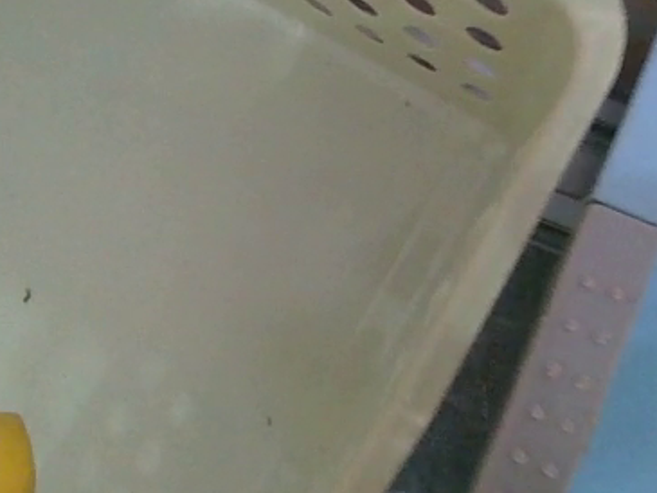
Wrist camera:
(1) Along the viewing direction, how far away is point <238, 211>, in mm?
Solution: Around 193 millimetres.
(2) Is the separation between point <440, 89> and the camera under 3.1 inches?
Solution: No.
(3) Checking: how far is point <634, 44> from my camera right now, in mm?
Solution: 172 millimetres from the camera.
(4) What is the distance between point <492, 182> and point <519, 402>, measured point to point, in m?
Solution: Looks like 0.092 metres.
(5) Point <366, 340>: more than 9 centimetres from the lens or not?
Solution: Yes.
